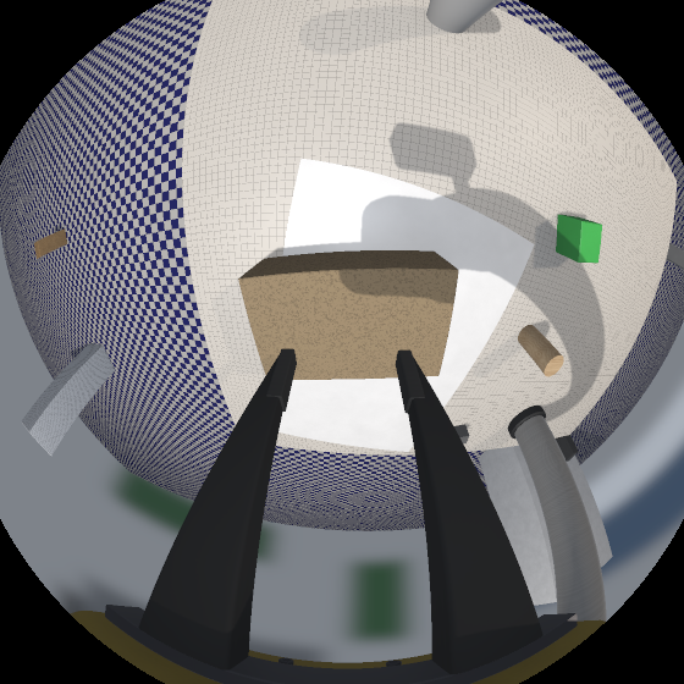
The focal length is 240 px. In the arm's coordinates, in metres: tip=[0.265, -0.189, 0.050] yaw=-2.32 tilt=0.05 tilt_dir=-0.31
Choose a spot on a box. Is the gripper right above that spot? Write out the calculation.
Box: pixel (351, 310)
Spot straight below the gripper: (349, 290)
Offset right in the picture ≈ 0.003 m
Offset up in the picture ≈ -0.018 m
Picture right, in the arm's axes = (cos(yaw), sin(yaw)) = (cos(-2.32), sin(-2.32)) = (-0.681, -0.732)
Picture up, in the arm's axes = (-sin(yaw), cos(yaw)) = (0.732, -0.681)
Move = offset right × picture right + offset up × picture up = 0.003 × (-0.681, -0.732) + (-0.018) × (0.732, -0.681) = (-0.015, 0.010) m
Goal = tip + move = (0.265, -0.189) + (-0.015, 0.010) = (0.250, -0.179) m
Distance to move = √((-0.015)² + 0.010²) = 0.018 m
Lined up (within 0.02 m)? 0.018 < 0.02, so yes
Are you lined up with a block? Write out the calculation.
Block: pixel (578, 238)
Spot straight below the gripper: (349, 290)
Offset right in the picture ≈ 0.255 m
Offset up in the picture ≈ 0.077 m
Picture right, in the arm's axes = (cos(yaw), sin(yaw)) = (cos(-2.32), sin(-2.32)) = (-0.681, -0.732)
Picture up, in the arm's axes = (-sin(yaw), cos(yaw)) = (0.732, -0.681)
Move = offset right × picture right + offset up × picture up = 0.255 × (-0.681, -0.732) + 0.077 × (0.732, -0.681) = (-0.117, -0.239) m
Goal = tip + move = (0.265, -0.189) + (-0.117, -0.239) = (0.148, -0.428) m
Distance to move = √((-0.117)² + (-0.239)²) = 0.266 m
Lined up (within 0.02 m)? 0.266 ≥ 0.02, so no
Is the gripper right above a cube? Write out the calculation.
Cube: pixel (462, 432)
Spot straight below the gripper: (349, 290)
Offset right in the picture ≈ 0.206 m
Offset up in the picture ≈ -0.271 m
Picture right, in the arm's axes = (cos(yaw), sin(yaw)) = (cos(-2.32), sin(-2.32)) = (-0.681, -0.732)
Picture up, in the arm's axes = (-sin(yaw), cos(yaw)) = (0.732, -0.681)
Move = offset right × picture right + offset up × picture up = 0.206 × (-0.681, -0.732) + (-0.271) × (0.732, -0.681) = (-0.339, 0.034) m
Goal = tip + move = (0.265, -0.189) + (-0.339, 0.034) = (-0.074, -0.155) m
Distance to move = √((-0.339)² + 0.034²) = 0.341 m
Lined up (within 0.02 m)? 0.341 ≥ 0.02, so no
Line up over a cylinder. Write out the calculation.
Cylinder: pixel (540, 349)
Spot straight below the gripper: (349, 290)
Offset right in the picture ≈ 0.241 m
Offset up in the picture ≈ -0.067 m
Picture right, in the arm's axes = (cos(yaw), sin(yaw)) = (cos(-2.32), sin(-2.32)) = (-0.681, -0.732)
Picture up, in the arm's axes = (-sin(yaw), cos(yaw)) = (0.732, -0.681)
Move = offset right × picture right + offset up × picture up = 0.241 × (-0.681, -0.732) + (-0.067) × (0.732, -0.681) = (-0.213, -0.131) m
Goal = tip + move = (0.265, -0.189) + (-0.213, -0.131) = (0.052, -0.320) m
Distance to move = √((-0.213)² + (-0.131)²) = 0.250 m
Lined up before moving (within 0.02 m)? 0.250 ≥ 0.02, so no
